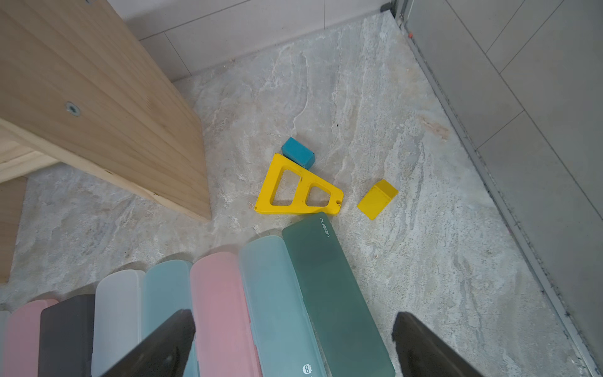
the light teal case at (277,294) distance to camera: 11.3in
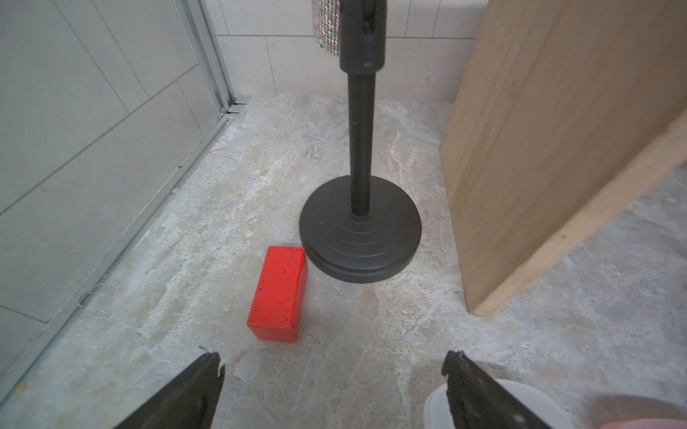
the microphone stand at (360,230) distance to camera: 8.0in
